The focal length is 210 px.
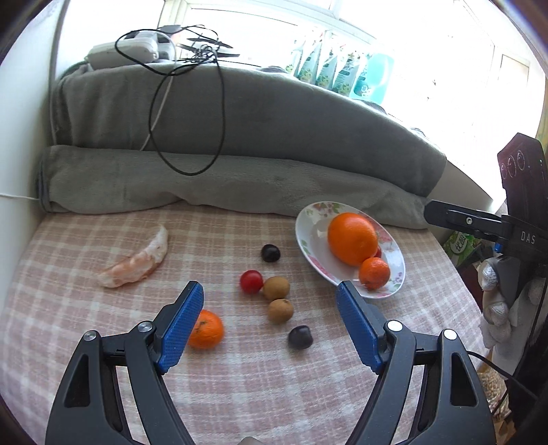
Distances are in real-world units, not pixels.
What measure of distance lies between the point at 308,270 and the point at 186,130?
258 millimetres

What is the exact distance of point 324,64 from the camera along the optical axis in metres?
0.54

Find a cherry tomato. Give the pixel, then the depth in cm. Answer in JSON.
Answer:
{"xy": [251, 281], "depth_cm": 21.4}

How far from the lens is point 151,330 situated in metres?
0.07

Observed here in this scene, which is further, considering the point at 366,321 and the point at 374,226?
the point at 374,226

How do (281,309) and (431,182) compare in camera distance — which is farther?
(431,182)

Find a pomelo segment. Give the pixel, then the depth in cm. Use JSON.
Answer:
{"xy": [137, 264], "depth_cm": 18.7}

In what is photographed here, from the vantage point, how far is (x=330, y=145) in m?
0.32

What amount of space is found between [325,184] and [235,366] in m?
0.29

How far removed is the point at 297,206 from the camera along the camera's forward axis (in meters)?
0.33

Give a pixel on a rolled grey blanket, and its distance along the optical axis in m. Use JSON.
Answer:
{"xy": [239, 184], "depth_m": 0.286}

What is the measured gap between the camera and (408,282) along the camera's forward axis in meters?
0.29

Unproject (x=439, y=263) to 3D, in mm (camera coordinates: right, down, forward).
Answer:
(378, 83, 351)

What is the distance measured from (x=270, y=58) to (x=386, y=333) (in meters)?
0.96

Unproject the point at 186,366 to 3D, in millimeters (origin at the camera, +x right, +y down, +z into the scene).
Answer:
(-74, 125, 147)

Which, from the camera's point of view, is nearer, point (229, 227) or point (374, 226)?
point (229, 227)

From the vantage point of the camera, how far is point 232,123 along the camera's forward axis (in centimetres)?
27.1

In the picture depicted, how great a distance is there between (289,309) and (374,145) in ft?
1.03

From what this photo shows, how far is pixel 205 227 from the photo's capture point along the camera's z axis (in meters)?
0.28

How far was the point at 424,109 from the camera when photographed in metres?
1.01

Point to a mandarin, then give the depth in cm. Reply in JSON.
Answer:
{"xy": [205, 329], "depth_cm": 15.4}
